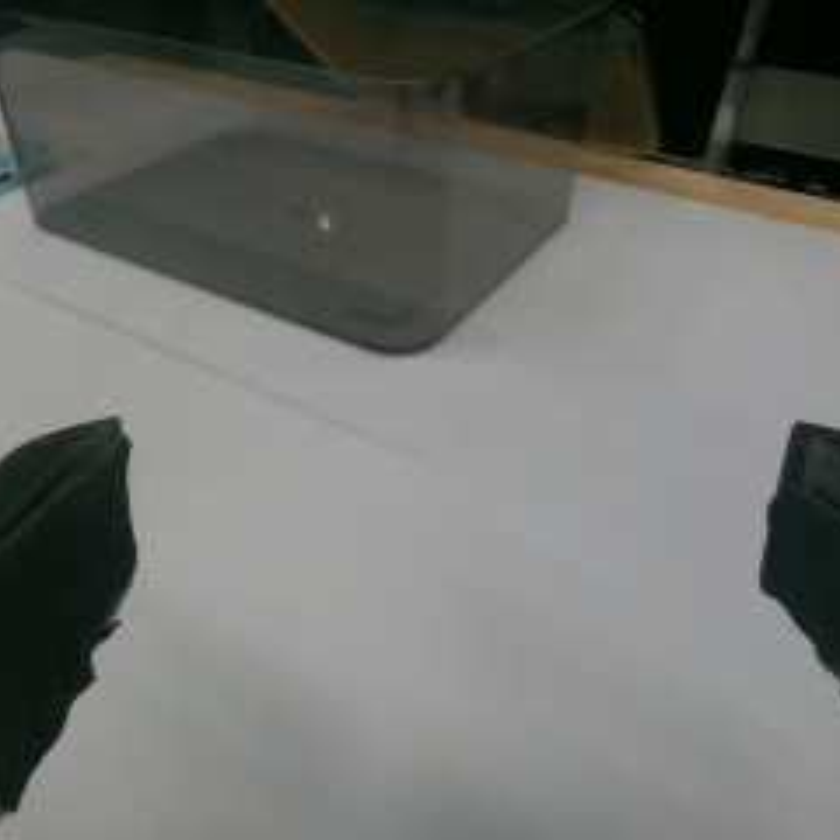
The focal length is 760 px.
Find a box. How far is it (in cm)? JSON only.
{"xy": [302, 148], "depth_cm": 25.1}
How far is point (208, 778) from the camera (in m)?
0.16
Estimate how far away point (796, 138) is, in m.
1.46
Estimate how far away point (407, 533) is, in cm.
21.7
